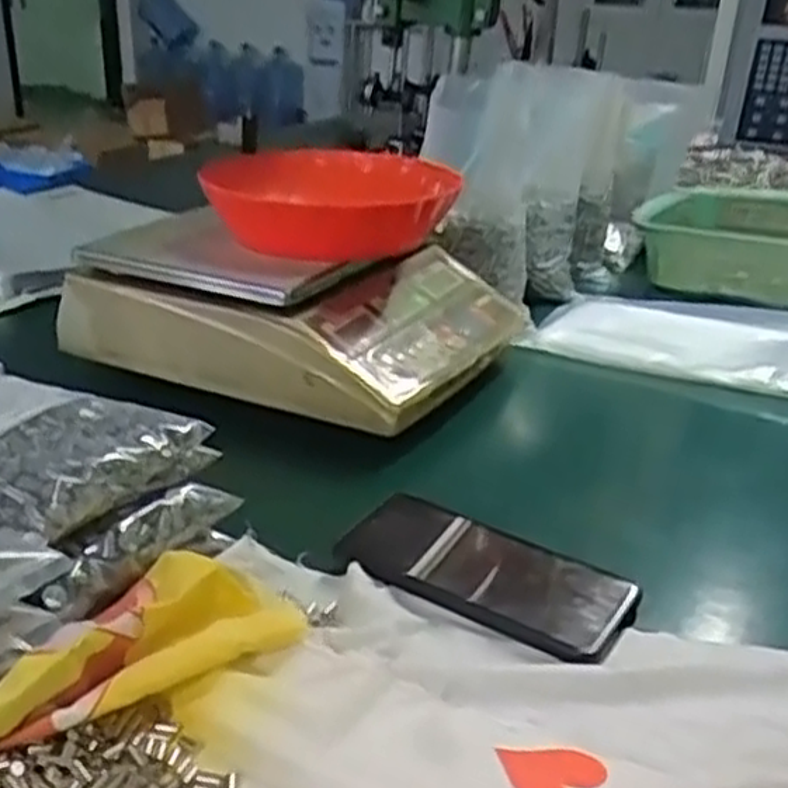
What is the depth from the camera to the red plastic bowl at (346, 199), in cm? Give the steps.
Edge pixels: (198, 181), (460, 191)
Actual span across the view ≈ 21.1 cm
Apparent span = sqrt((460 - 198)^2 + (191 - 181)^2) = 262 px
Focal length ≈ 950 px
Depth = focal length * actual span / apparent span = 950 * 21.1 / 262 = 76.5 cm
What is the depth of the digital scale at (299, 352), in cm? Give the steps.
Edge pixels: (79, 252), (498, 356)
Actual span across the view ≈ 36.8 cm
Apparent span = sqrt((498 - 79)^2 + (356 - 252)^2) = 432 px
Depth = focal length * actual span / apparent span = 950 * 36.8 / 432 = 80.9 cm
